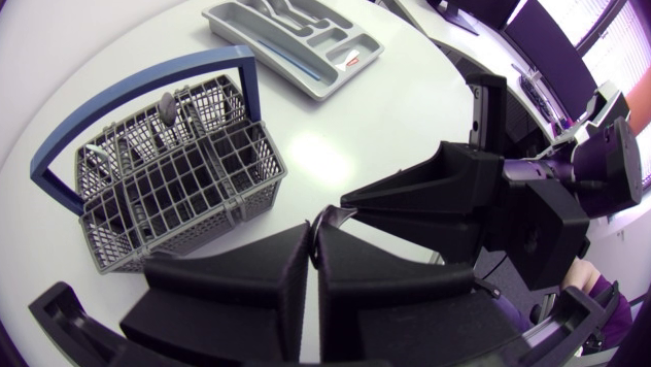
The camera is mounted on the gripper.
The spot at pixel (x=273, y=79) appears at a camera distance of 40.4cm.
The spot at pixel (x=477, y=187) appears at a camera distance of 10.5cm.
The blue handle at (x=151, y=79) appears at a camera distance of 10.4cm.
